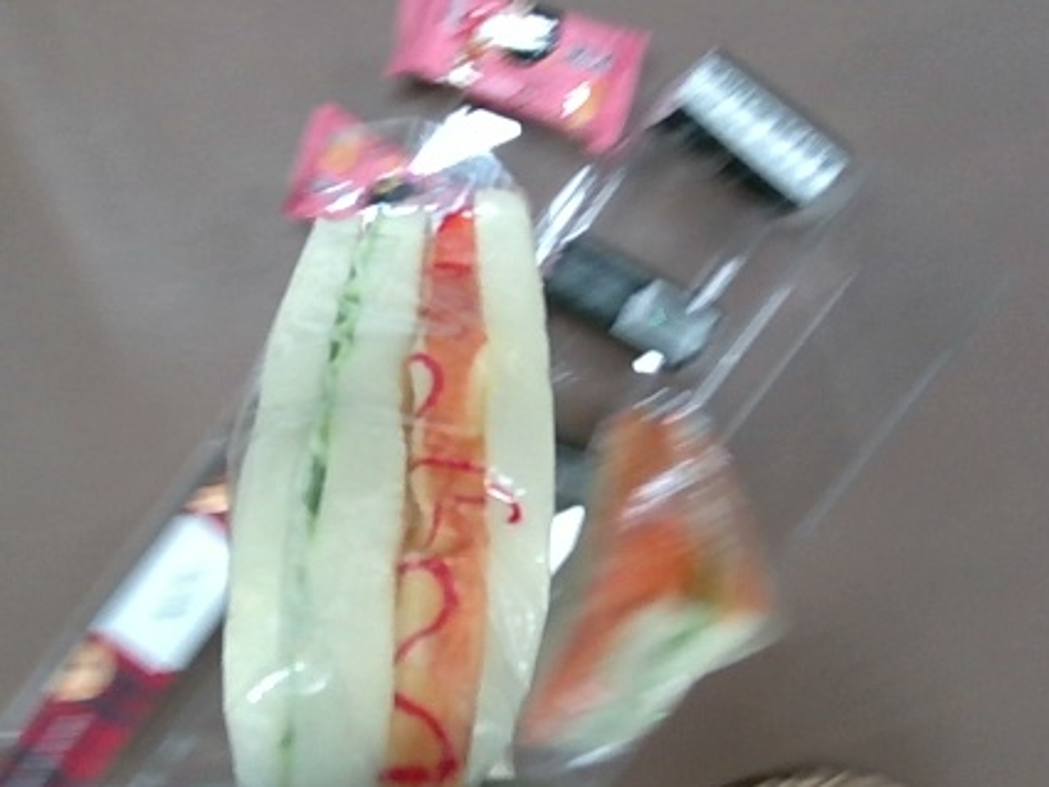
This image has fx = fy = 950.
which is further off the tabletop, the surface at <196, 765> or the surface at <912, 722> The surface at <196, 765>
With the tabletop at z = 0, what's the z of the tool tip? 39.7 centimeters
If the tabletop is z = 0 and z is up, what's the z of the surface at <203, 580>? 10.8 centimeters
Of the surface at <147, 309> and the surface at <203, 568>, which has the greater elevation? The surface at <203, 568>
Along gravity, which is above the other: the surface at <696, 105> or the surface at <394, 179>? The surface at <696, 105>
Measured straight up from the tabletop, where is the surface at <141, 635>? 10.8 centimeters
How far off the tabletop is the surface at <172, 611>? 10.8 centimeters
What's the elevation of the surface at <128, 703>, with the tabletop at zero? 10.6 centimeters
